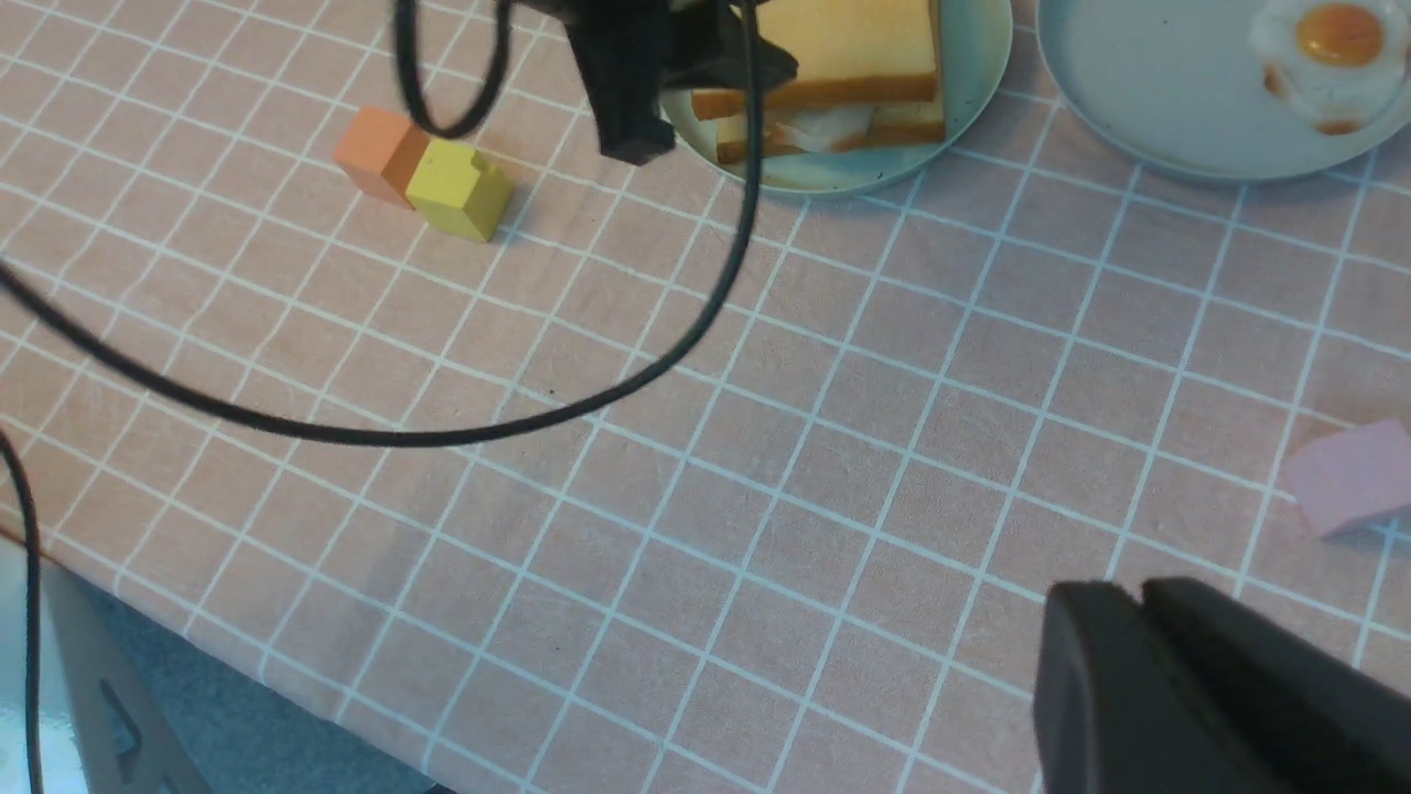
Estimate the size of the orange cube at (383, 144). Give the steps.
Real size ≈ 4.7 cm
Edges: (369, 195), (393, 112)
Size in pixels = √((393 − 369)² + (195 − 112)²) = 86 px
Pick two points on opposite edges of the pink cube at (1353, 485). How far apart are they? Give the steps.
Real size ≈ 3.7 cm
Edges: (1342, 431), (1362, 526)
Size in pixels = √((1362 − 1342)² + (526 − 431)²) = 97 px
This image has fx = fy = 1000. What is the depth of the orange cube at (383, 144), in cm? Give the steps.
Distance = focal length × real size / size in pixels = 1000 × 4.7 / 86 = 54.7 cm
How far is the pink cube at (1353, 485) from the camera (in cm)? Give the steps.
Distance = focal length × real size / size in pixels = 1000 × 3.7 / 97 = 38.1 cm
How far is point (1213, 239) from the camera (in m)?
0.47
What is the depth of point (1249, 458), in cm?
42.8
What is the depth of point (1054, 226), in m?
0.48
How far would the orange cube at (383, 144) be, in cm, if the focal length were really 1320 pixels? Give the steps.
Distance = focal length × real size / size in pixels = 1320 × 4.7 / 86 = 72.1 cm
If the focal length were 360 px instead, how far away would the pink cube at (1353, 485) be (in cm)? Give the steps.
Distance = focal length × real size / size in pixels = 360 × 3.7 / 97 = 13.7 cm
